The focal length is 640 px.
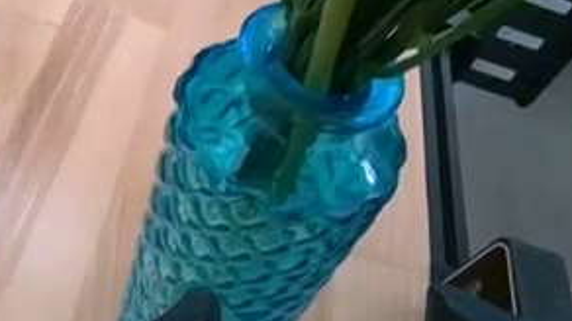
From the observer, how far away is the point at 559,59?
0.64 m

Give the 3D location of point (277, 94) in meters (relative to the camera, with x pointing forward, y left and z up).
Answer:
(0.118, 0.002, 0.012)

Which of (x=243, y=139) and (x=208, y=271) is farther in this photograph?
(x=208, y=271)

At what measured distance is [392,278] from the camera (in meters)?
0.27

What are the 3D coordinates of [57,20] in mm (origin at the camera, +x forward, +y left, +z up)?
(306, 110, 67)

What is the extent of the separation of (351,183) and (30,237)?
0.497ft

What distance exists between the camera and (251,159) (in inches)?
5.02

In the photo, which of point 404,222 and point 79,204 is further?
point 404,222

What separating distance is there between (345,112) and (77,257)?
0.15 m

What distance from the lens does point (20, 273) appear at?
222mm

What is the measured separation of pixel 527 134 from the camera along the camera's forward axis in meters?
1.70

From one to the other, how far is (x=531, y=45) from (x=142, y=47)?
0.45 metres

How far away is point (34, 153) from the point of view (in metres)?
0.26

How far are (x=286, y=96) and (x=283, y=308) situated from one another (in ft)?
0.21

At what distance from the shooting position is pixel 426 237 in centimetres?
29.4

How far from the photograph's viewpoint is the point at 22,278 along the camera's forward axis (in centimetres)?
22.1

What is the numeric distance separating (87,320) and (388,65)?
156 millimetres

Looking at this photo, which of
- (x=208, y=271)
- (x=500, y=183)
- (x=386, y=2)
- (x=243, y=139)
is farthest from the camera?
(x=500, y=183)

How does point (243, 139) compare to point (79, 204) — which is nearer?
point (243, 139)

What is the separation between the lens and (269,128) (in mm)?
124

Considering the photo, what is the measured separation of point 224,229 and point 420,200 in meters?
0.19

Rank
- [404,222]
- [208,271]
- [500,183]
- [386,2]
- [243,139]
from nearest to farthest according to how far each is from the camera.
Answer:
[386,2], [243,139], [208,271], [404,222], [500,183]

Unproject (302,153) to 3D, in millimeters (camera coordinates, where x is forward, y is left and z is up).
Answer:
(125, -3, 1)
